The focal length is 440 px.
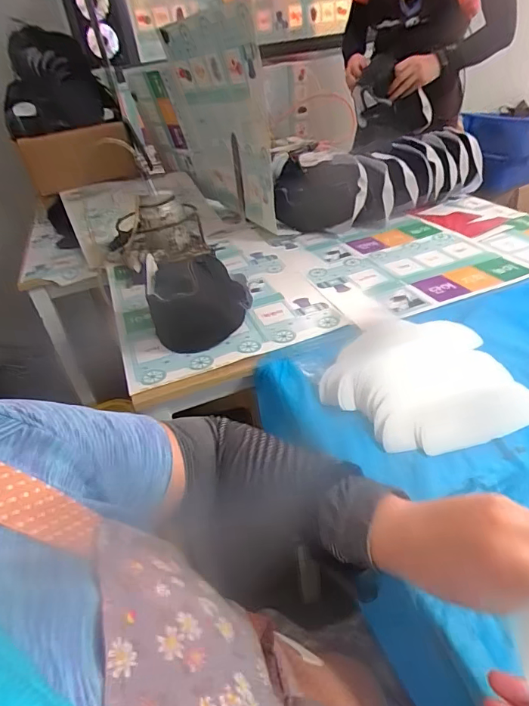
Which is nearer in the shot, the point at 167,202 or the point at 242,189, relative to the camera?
the point at 167,202

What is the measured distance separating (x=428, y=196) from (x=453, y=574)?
1.11m

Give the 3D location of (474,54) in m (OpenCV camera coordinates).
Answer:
(0.633, -0.899, 1.317)

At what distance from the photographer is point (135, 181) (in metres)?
1.23

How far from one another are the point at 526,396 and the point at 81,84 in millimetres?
1257

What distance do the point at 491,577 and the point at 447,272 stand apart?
2.352ft

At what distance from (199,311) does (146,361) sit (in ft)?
0.40

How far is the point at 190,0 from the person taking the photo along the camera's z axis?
1.27m

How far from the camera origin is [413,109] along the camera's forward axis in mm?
1391

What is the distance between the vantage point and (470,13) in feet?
4.62

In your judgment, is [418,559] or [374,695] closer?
[418,559]

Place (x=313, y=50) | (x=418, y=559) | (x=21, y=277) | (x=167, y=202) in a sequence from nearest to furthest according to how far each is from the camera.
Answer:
(x=418, y=559)
(x=167, y=202)
(x=21, y=277)
(x=313, y=50)

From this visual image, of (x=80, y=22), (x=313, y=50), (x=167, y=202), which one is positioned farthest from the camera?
(x=313, y=50)

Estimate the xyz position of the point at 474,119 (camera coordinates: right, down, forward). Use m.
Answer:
(1.041, -1.157, 2.166)

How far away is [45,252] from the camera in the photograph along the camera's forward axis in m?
1.19

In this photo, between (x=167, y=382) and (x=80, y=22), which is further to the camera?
(x=80, y=22)

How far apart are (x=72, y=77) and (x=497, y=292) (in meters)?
1.14

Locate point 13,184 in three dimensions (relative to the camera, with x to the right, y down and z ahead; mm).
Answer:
(-705, -475, 1233)

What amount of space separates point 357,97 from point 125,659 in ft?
4.79

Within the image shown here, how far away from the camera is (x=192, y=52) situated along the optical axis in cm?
92.1

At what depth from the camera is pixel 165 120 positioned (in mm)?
1175

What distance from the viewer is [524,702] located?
0.868ft

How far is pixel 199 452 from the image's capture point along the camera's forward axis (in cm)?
42.8
